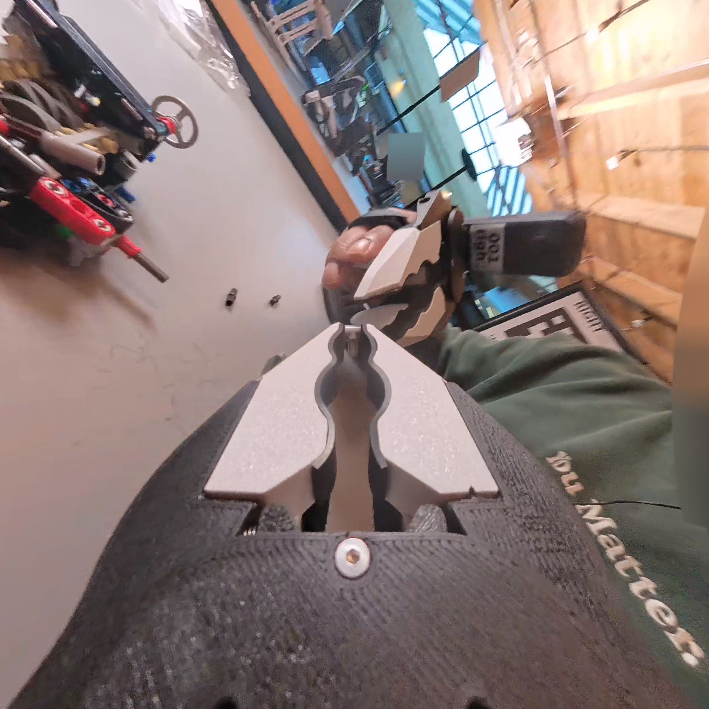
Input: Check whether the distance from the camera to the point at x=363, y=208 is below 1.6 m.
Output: Yep.
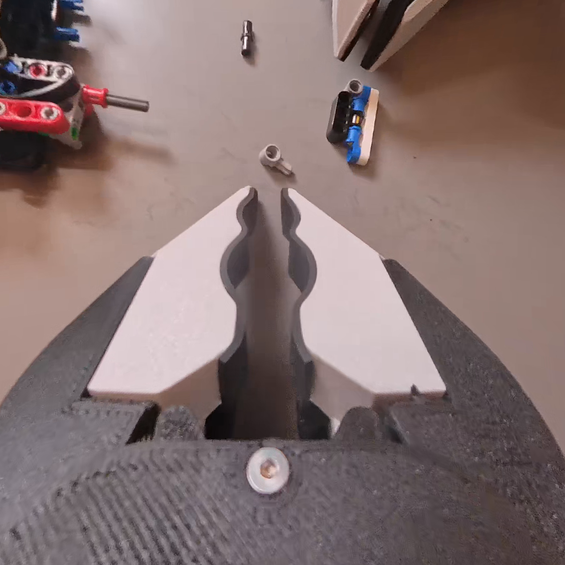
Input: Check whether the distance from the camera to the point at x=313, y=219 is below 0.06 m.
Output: Nope.
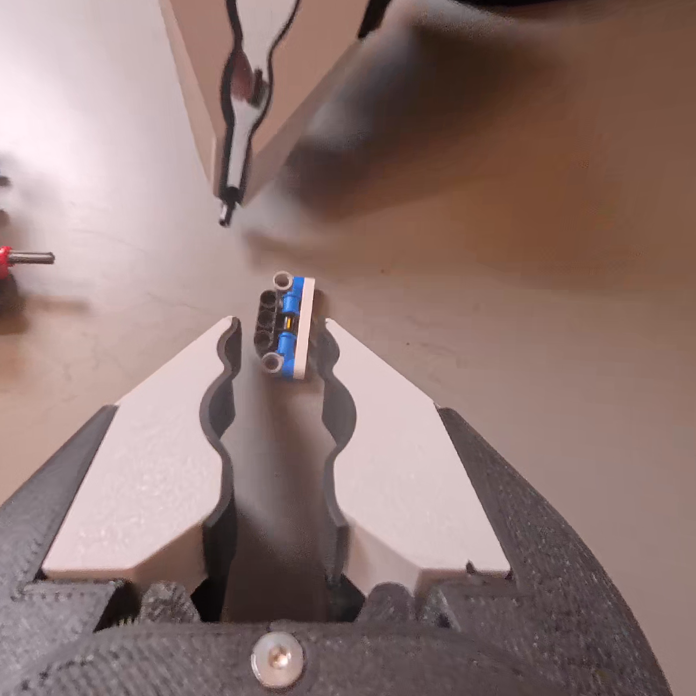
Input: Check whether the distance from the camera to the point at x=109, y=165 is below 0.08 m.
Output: Nope.
